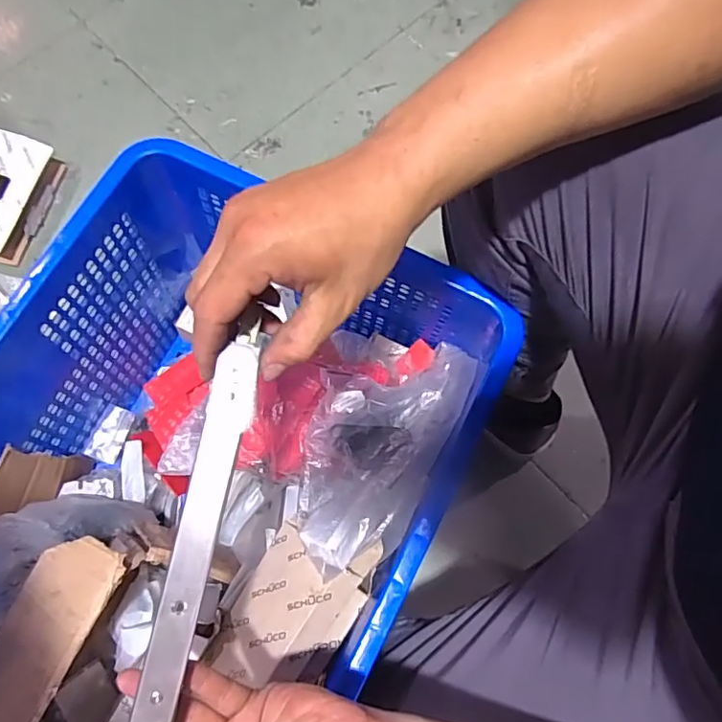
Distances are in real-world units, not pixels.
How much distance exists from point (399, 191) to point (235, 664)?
38.5 centimetres

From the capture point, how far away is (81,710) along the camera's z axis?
0.453 metres

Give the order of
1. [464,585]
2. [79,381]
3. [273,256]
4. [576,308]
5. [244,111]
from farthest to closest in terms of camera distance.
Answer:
[244,111] → [464,585] → [79,381] → [576,308] → [273,256]

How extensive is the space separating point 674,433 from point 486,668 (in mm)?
221

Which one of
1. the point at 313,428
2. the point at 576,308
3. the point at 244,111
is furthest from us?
the point at 244,111

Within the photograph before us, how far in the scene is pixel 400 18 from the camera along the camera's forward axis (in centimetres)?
105.1

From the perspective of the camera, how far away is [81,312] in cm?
54.2

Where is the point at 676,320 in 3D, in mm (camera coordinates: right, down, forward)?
(211, -25, 395)

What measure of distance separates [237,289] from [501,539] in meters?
0.593

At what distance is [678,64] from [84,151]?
2.922ft

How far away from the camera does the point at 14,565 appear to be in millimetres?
484

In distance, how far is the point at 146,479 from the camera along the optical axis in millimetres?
672

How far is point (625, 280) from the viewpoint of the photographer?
38.9 centimetres

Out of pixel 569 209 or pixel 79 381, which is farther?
pixel 79 381

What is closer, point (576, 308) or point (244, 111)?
point (576, 308)

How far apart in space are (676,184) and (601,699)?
336mm

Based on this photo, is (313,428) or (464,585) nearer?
(313,428)

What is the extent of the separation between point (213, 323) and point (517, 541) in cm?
59.4

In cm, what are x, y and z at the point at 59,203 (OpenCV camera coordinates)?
(-49.3, -25.3, 86.5)

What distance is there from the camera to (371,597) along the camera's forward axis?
44.6 centimetres

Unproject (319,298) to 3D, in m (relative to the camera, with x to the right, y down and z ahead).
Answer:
(-0.024, -0.032, 0.293)

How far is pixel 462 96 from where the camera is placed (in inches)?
11.48

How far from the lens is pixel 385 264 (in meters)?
0.300
